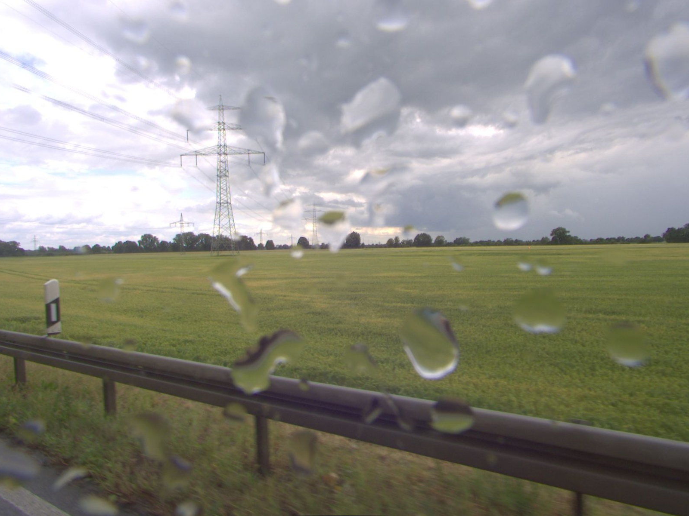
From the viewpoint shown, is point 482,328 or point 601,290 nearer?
point 482,328

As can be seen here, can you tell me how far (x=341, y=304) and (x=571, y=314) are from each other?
1070 centimetres

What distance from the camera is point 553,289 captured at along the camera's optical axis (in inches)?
1114

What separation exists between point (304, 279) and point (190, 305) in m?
18.4

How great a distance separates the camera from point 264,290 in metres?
29.3

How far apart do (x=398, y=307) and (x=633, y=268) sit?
39.9 meters

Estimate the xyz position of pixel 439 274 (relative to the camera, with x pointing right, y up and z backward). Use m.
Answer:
(9.62, -1.64, -43.21)

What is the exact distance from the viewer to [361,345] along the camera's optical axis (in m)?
12.4

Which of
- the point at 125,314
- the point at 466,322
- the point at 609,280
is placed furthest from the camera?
the point at 609,280

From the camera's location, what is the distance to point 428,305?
21.2 meters

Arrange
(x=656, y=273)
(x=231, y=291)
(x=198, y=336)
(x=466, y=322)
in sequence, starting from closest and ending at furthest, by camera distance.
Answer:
(x=198, y=336)
(x=466, y=322)
(x=231, y=291)
(x=656, y=273)

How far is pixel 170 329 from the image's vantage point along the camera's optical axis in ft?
48.9

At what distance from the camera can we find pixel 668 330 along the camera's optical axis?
14536 millimetres

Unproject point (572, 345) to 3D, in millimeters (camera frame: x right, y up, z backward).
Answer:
(6742, -2497, -12531)

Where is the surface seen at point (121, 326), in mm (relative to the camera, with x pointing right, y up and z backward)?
(-8038, -2382, -15081)

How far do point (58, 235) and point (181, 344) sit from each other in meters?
8.49

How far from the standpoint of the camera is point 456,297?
24373 millimetres

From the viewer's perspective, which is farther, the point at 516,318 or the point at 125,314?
the point at 125,314

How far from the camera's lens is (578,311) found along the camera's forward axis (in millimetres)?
19101

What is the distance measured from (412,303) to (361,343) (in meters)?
10.3

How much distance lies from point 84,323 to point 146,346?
6.63 metres

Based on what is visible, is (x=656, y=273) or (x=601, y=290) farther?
(x=656, y=273)

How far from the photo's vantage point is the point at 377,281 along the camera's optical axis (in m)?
35.7
